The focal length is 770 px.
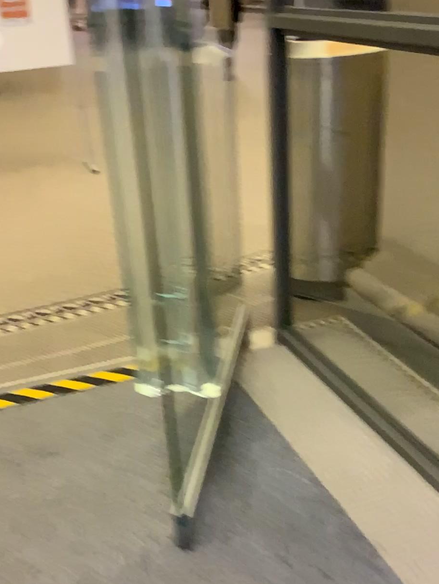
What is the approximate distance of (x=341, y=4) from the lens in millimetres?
2527

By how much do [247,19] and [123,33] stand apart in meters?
1.29

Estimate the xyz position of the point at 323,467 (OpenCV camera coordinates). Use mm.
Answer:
(299, 505, 2184)

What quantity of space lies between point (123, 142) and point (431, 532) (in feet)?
3.95

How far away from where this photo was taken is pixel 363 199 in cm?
298

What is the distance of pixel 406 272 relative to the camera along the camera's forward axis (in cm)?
279

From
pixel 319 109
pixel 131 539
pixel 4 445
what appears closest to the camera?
pixel 131 539

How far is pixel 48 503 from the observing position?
2.11m

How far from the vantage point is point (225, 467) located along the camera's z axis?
2203mm

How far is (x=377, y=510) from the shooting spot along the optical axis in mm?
1991

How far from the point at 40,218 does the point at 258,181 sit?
2.07 m

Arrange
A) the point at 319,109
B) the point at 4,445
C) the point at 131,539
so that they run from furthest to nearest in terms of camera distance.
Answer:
1. the point at 319,109
2. the point at 4,445
3. the point at 131,539

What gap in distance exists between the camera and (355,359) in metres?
2.79

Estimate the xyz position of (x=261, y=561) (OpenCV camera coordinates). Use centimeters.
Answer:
(10, 66, 184)

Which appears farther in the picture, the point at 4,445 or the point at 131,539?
the point at 4,445

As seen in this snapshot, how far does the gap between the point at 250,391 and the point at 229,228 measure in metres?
0.80

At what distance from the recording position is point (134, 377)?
2743 millimetres

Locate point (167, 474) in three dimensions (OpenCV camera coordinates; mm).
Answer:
(-151, 532, 2195)

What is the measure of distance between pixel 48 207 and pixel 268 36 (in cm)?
269

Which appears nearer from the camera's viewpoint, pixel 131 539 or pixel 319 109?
pixel 131 539

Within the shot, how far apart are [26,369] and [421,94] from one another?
66.9 inches

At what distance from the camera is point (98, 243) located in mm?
4191
